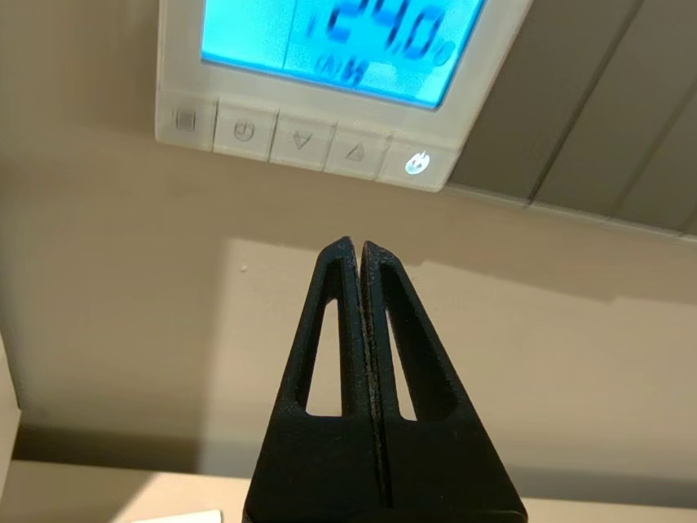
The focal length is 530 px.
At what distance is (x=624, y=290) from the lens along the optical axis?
225mm

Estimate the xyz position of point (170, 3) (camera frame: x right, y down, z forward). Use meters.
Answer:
(-0.042, -0.060, 0.122)

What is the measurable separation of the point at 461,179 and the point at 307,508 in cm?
11.9

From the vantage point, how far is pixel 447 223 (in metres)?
0.193

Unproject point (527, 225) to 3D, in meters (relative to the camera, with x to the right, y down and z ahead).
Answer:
(0.065, -0.013, 0.197)

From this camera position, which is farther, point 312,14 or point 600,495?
point 600,495

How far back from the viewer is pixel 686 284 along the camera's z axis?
0.226m

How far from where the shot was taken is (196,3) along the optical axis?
0.403 feet

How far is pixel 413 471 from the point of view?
7.3 cm

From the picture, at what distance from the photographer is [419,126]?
0.148m

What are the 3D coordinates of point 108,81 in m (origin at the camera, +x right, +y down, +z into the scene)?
(-0.068, -0.051, 0.147)

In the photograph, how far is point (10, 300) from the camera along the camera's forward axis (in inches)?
7.83

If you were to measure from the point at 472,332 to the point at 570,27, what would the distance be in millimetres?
132

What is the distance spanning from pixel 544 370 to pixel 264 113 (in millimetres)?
190

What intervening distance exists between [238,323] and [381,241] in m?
0.071

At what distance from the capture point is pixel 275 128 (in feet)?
0.473

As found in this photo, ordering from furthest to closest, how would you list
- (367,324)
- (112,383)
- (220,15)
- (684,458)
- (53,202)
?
1. (684,458)
2. (112,383)
3. (53,202)
4. (220,15)
5. (367,324)

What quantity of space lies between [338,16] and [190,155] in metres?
0.065

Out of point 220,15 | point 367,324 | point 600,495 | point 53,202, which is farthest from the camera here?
point 600,495

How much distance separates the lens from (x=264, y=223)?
0.610 feet

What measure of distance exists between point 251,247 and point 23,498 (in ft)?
0.495

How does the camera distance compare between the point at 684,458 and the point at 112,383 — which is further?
the point at 684,458

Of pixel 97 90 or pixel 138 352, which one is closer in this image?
pixel 97 90
